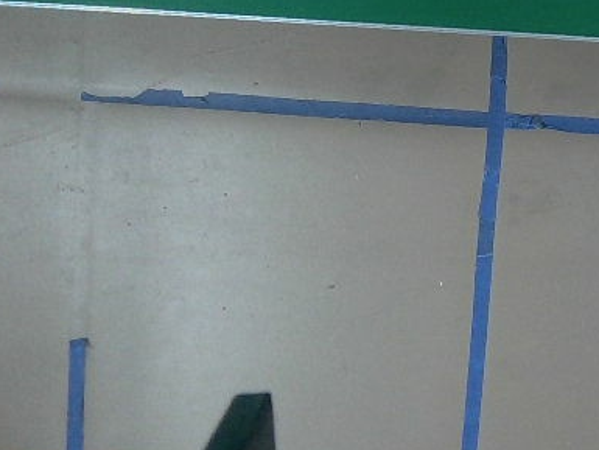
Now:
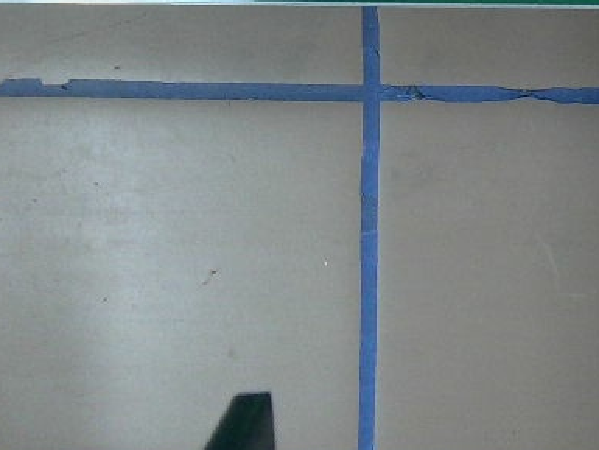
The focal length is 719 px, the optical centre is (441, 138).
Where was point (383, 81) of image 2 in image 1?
[508, 109]
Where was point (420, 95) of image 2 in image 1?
[543, 125]
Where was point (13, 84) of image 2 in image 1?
[154, 94]
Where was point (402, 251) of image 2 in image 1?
[515, 275]
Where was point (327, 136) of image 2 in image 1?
[451, 159]
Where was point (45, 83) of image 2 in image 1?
[186, 94]
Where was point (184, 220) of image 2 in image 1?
[307, 234]
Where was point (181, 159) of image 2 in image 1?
[309, 175]
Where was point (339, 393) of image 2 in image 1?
[445, 413]
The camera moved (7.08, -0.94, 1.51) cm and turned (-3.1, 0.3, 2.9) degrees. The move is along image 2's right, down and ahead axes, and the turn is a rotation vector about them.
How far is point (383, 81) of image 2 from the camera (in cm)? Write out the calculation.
Same point in image 1: (508, 109)
Lens distortion: small
With the camera's turn undone = (508, 109) rotated by (3.1, -0.3, -2.9) degrees = (502, 67)
Parallax in x = 502 - 383 = 119 px
Pixels from centre = 502 - 441 = 61 px
Depth = (focal length · move right - pixels from centre · move ahead) / parallax = (719 · 7.08 - 61 · 1.51) / 119 = (5090.52 - 92.11) / 119 = 4998.41 / 119 = 42.0 cm
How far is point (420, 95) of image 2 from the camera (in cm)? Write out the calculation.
Same point in image 1: (543, 125)
Lens distortion: small
With the camera's turn undone = (543, 125) rotated by (3.1, -0.3, -2.9) degrees = (538, 81)
Parallax in x = 538 - 420 = 118 px
Pixels from centre = 538 - 441 = 97 px
Depth = (focal length · move right - pixels from centre · move ahead) / parallax = (719 · 7.08 - 97 · 1.51) / 118 = (5090.52 - 146.47) / 118 = 4944.05 / 118 = 41.9 cm
